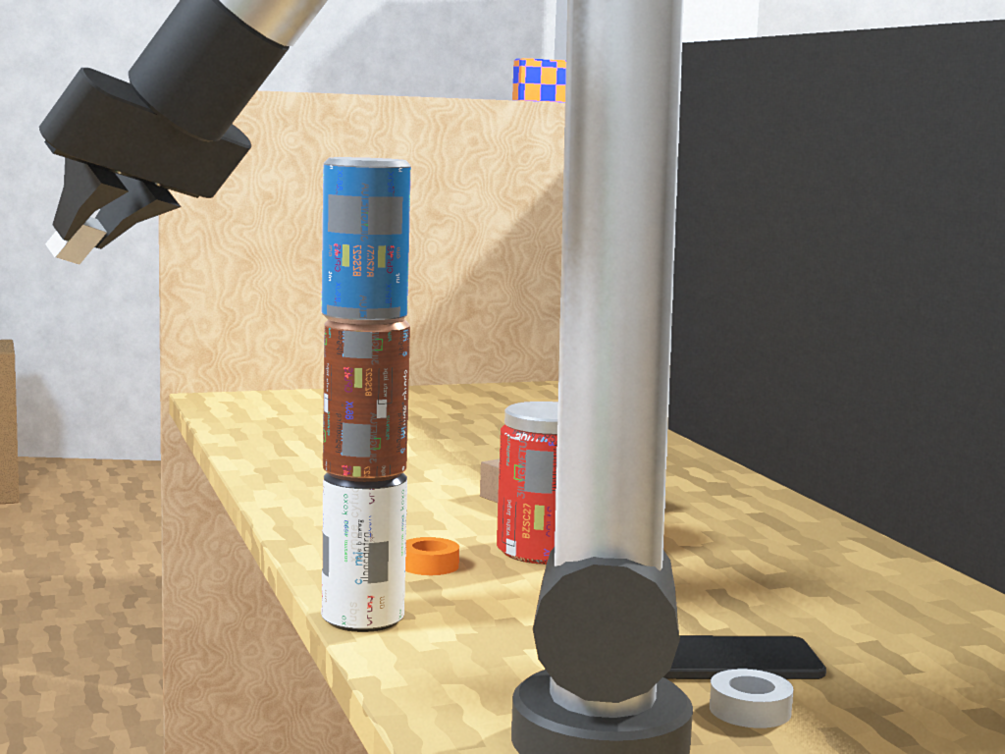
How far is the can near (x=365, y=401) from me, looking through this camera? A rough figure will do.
1.07 meters, roughly.
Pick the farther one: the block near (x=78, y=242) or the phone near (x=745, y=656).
Probably the phone.
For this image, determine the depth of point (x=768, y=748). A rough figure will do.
The depth is 0.93 meters.
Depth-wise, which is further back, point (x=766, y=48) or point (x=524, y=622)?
Point (x=766, y=48) is the more distant one.
